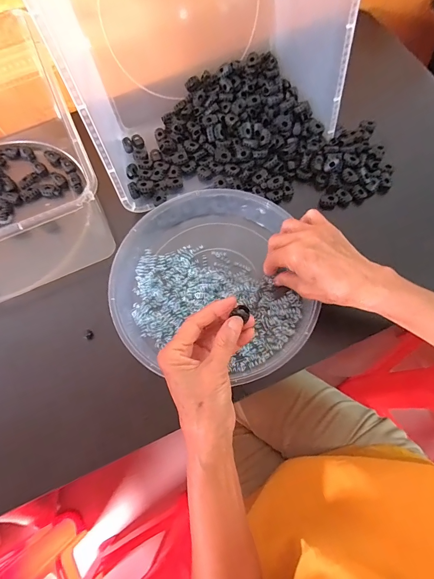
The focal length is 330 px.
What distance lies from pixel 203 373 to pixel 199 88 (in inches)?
16.21

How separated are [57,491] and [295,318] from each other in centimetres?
105.0

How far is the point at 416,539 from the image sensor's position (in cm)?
22.7

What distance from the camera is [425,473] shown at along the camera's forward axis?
281mm

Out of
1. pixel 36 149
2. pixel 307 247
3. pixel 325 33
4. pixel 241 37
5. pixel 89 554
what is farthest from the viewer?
pixel 89 554

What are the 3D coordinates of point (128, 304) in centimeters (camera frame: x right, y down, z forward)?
(-10.7, 1.8, 40.1)

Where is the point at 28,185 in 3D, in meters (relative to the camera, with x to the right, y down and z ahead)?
(-0.267, -0.148, 0.472)

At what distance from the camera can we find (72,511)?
3.307 ft

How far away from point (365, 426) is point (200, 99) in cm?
53.0

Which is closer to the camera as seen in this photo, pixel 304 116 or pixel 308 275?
pixel 308 275

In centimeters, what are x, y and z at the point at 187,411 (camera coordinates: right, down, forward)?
(-2.4, 10.0, 27.2)

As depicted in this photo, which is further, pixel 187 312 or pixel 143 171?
pixel 143 171

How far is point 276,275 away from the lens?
1.304ft

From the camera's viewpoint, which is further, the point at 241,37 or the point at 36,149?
the point at 36,149

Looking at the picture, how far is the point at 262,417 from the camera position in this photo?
1.687 ft

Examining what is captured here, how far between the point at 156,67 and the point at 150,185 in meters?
0.161

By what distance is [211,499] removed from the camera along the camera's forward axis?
0.903 feet

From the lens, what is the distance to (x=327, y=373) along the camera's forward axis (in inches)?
41.57

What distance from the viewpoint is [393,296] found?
310mm

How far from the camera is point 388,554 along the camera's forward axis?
0.229 metres

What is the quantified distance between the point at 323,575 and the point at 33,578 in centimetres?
91.7

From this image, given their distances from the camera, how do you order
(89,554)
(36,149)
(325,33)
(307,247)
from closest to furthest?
(307,247), (325,33), (36,149), (89,554)

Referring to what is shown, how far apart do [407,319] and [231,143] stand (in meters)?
0.316
